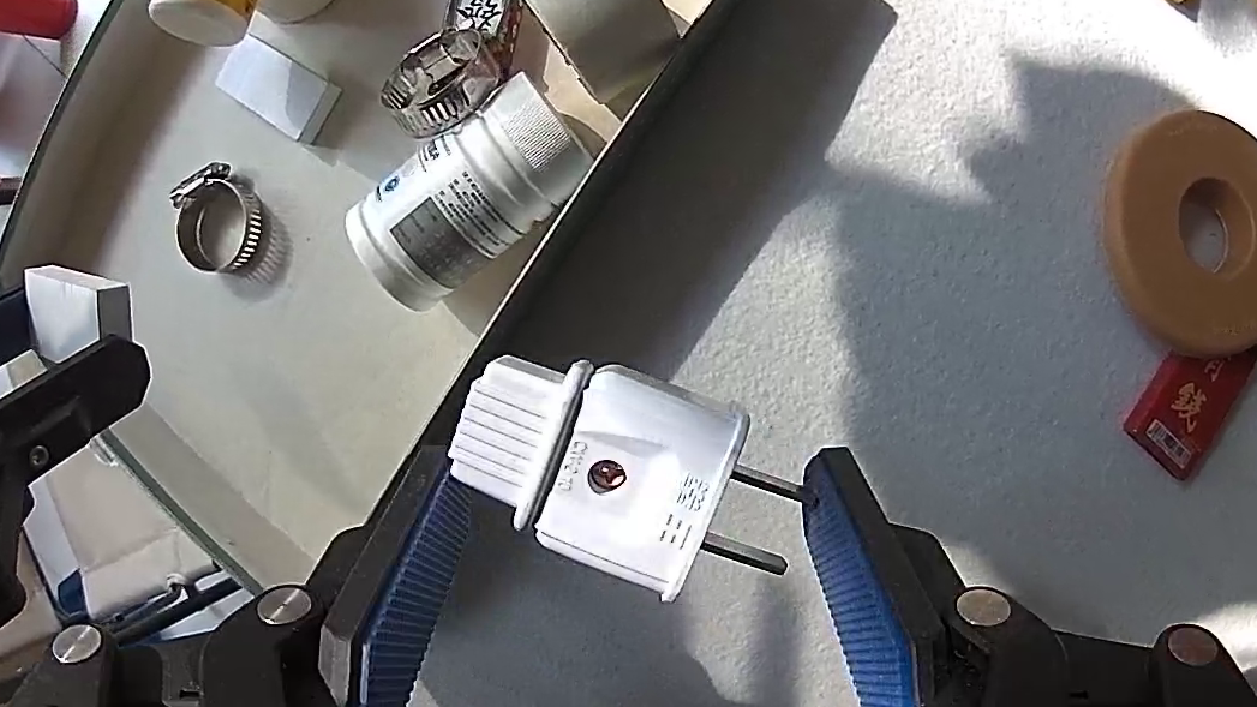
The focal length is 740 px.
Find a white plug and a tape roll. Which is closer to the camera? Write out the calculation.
White plug: pixel (617, 467), depth ~ 10.5 cm
Tape roll: pixel (1225, 310), depth ~ 18.4 cm
Depths: 10.5 < 18.4
Closer: white plug
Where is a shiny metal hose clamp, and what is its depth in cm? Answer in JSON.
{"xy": [204, 196], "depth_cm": 23.9}
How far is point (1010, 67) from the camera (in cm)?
21.9
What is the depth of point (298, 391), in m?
0.241
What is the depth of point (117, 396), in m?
0.135
